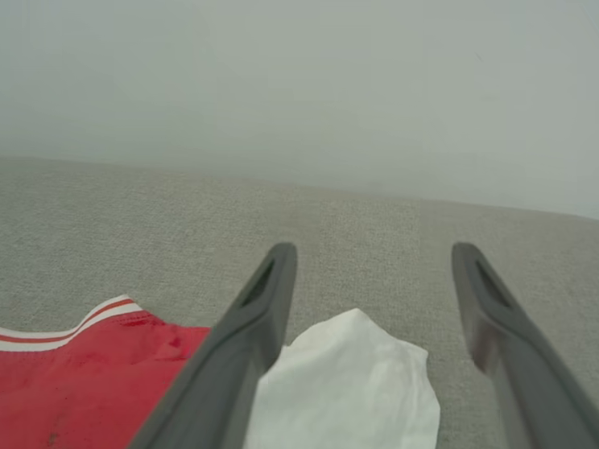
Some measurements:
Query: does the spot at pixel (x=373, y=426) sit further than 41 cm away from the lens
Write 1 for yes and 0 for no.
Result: 0
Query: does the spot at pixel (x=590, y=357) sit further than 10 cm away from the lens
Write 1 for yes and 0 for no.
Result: 1
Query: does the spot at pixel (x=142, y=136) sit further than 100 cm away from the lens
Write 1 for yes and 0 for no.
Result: 0
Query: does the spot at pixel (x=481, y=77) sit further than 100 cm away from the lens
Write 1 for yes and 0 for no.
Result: 0
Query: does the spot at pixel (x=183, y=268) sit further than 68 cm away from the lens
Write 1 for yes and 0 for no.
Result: 0
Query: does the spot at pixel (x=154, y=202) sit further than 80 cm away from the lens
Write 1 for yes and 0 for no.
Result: 0
